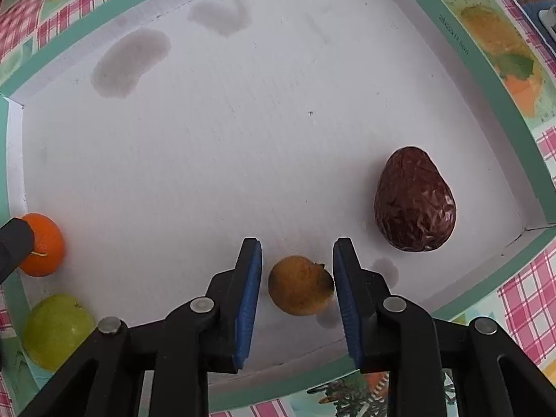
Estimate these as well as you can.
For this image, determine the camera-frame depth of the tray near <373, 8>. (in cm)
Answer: 16.8
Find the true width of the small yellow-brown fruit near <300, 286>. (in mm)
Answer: 28
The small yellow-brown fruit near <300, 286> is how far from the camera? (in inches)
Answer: 4.5
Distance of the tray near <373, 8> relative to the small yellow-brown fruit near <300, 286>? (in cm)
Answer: 16.1
